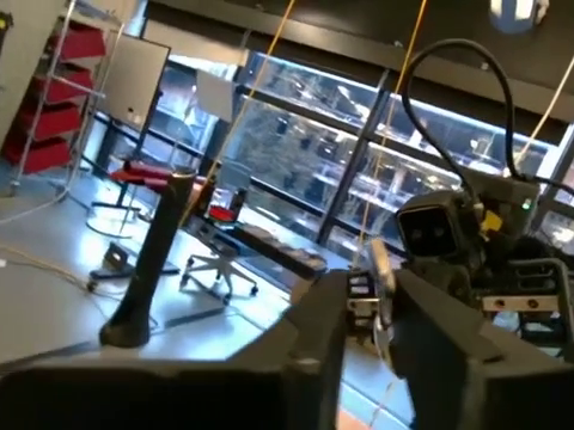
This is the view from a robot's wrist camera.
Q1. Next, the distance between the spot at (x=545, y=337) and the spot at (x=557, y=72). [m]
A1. 3.22 m

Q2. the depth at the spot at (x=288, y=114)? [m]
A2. 3.74 m

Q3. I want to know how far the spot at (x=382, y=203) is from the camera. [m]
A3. 3.38 m

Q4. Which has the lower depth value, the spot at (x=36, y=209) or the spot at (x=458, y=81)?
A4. the spot at (x=458, y=81)

